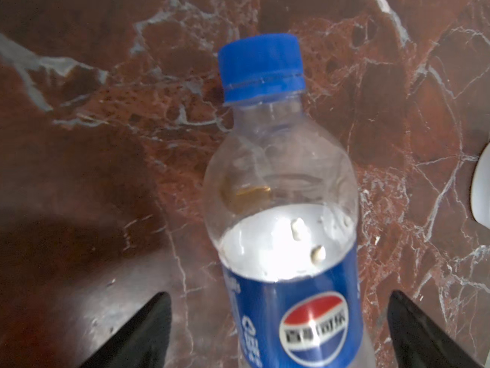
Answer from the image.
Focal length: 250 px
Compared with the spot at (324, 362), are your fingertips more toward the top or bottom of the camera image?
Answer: top
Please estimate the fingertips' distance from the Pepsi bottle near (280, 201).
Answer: 1.6 in
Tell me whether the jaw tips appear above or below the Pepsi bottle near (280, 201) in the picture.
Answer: below
